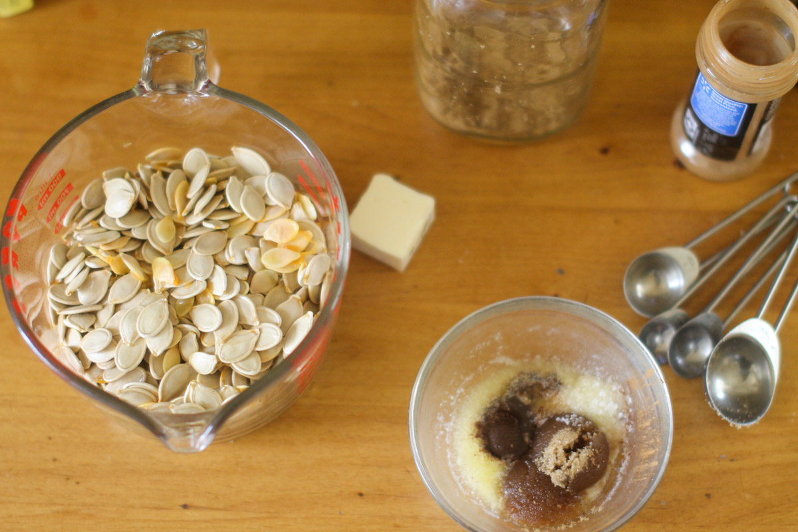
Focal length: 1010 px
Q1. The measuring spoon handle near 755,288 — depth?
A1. ~511 mm

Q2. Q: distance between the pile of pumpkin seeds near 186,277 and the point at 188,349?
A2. ~35 mm

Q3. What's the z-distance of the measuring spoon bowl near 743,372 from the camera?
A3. ~490 mm

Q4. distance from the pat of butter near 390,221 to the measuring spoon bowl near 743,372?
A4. ~189 mm

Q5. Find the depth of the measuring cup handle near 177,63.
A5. ~473 mm

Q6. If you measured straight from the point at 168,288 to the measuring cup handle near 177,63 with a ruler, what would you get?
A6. ~106 mm

